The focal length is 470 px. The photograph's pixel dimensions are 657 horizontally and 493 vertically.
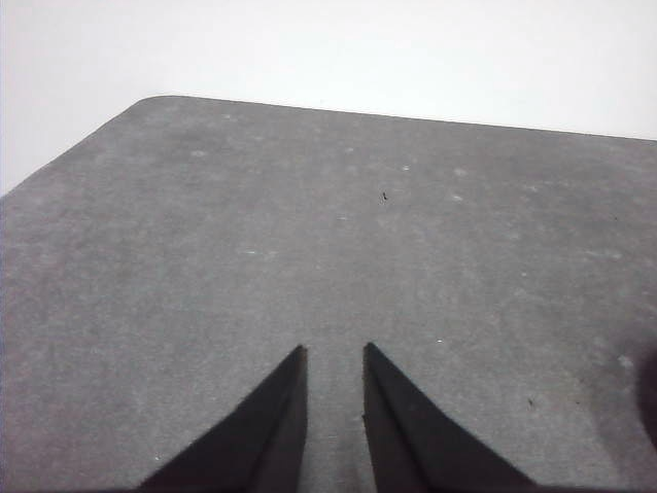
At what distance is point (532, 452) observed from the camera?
0.240 meters

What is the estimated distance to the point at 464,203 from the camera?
0.480m

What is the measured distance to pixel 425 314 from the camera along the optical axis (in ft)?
1.068

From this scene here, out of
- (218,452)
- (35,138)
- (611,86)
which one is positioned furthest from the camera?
(35,138)

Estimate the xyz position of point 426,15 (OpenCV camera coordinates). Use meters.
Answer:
(0.133, -0.312, 0.634)

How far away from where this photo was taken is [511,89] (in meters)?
0.683

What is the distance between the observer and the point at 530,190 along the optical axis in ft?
1.701

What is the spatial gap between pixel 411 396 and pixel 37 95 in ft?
2.613

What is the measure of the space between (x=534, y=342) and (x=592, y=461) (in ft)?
0.283

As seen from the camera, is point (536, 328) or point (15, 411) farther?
point (536, 328)

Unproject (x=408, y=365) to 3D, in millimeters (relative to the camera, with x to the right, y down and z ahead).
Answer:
(48, 73, 283)

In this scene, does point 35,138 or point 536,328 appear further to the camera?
point 35,138

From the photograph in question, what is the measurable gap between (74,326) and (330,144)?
15.09 inches

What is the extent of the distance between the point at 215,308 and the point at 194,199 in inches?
6.32

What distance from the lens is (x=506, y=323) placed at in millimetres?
323

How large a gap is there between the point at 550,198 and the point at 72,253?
46.1 cm

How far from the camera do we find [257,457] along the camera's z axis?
0.074 meters

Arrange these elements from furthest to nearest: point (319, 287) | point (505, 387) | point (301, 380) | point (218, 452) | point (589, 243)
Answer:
1. point (589, 243)
2. point (319, 287)
3. point (505, 387)
4. point (301, 380)
5. point (218, 452)

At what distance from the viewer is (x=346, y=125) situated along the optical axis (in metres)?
0.660

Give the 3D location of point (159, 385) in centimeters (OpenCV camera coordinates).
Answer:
(-9.2, 7.6, 25.8)

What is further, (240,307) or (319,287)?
(319,287)

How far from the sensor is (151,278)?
336 millimetres

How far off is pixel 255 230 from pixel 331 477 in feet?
0.747
